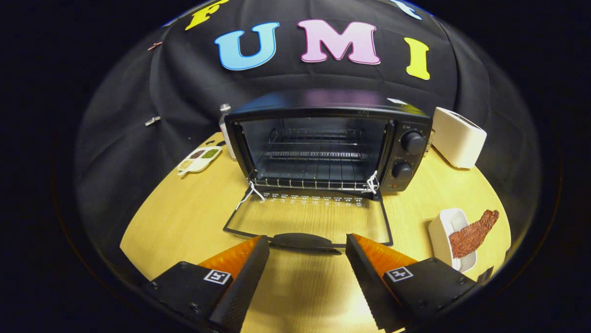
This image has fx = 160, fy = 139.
Looking at the point at <333, 97> and the point at <208, 184>, the one further back is the point at <208, 184>.
The estimated depth of the point at <328, 83> from the camera is 60.4 centimeters.
Weighing the point at <213, 158> against the point at <312, 245> for camera distance, the nearer is the point at <312, 245>.
Between the point at <208, 184> and the point at <312, 245>, the distance is 34.6 centimeters.
